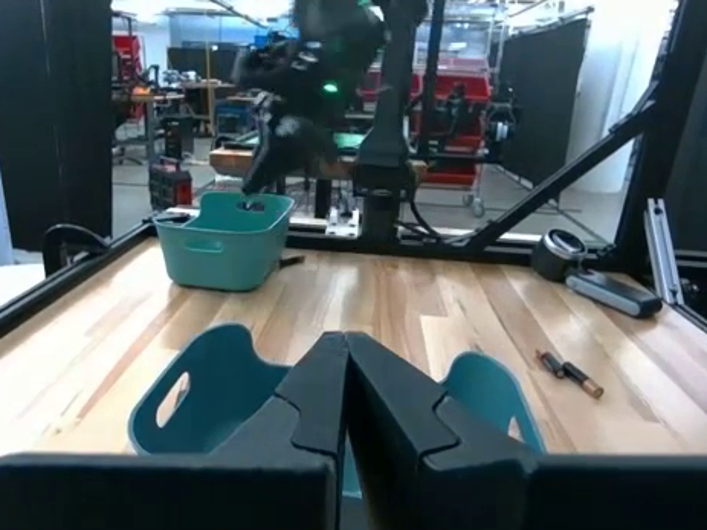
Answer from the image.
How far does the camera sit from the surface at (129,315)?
Somewhere near 518 mm.
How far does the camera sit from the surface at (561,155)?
Somewhere near 4688 mm.
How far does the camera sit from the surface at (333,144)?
Somewhere near 450 mm.
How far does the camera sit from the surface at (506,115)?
Somewhere near 2938 mm.
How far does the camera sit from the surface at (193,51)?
Somewhere near 4615 mm.
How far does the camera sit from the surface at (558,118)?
Somewhere near 4645 mm.
